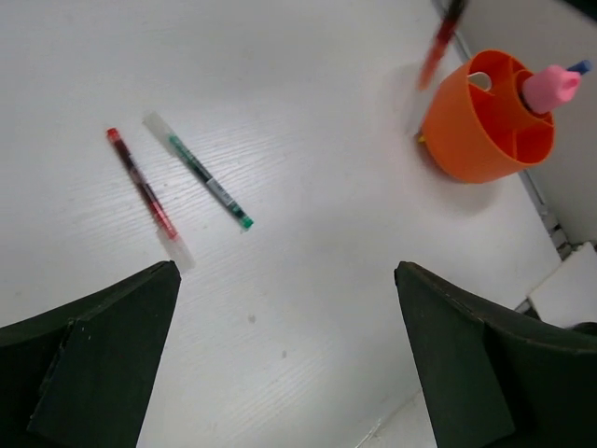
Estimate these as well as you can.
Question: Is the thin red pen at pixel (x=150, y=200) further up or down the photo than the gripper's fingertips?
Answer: up

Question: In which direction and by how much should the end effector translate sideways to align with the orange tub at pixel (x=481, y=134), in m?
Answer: 0.203m right

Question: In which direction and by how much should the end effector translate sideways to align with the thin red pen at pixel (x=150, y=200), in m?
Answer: 0.127m left

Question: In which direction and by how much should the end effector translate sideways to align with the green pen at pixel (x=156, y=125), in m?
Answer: 0.130m left

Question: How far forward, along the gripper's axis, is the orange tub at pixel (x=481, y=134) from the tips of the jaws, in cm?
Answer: 24.5cm

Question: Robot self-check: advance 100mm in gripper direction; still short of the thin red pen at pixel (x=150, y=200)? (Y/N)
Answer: Y

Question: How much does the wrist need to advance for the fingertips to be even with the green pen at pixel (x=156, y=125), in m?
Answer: 0.211m

